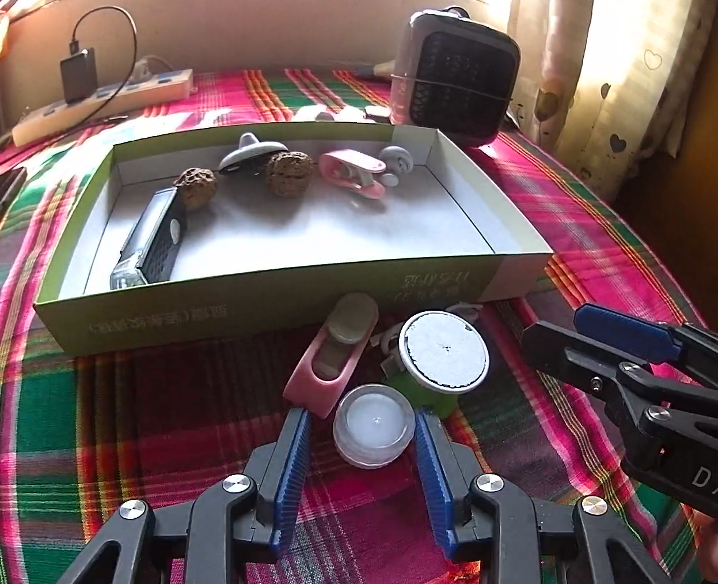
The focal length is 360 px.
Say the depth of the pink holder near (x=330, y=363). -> 12.1 cm
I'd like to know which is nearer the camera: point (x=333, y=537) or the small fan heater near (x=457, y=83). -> point (x=333, y=537)
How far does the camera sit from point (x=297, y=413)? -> 10.8 cm
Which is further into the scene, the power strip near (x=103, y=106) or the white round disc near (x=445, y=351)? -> the power strip
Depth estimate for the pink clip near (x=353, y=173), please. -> 21.7 cm
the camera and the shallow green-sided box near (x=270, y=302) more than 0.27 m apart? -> no
